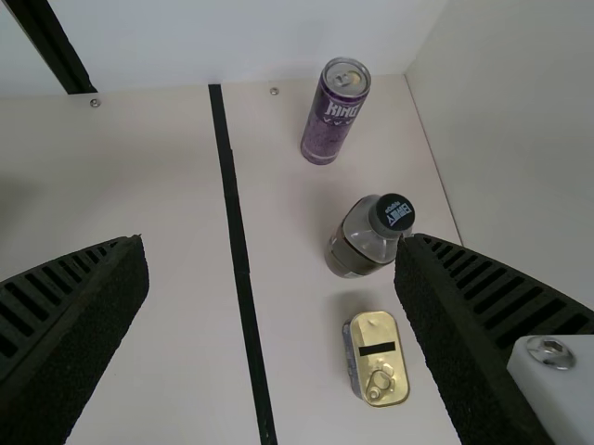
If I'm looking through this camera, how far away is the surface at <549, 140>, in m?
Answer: 0.36 metres.
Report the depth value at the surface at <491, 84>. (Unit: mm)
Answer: 429 millimetres.
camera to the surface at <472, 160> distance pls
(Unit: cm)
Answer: 48 centimetres.
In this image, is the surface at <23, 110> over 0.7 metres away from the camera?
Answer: No.
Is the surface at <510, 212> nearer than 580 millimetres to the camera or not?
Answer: Yes.
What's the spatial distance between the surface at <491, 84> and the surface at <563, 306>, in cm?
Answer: 43 centimetres.
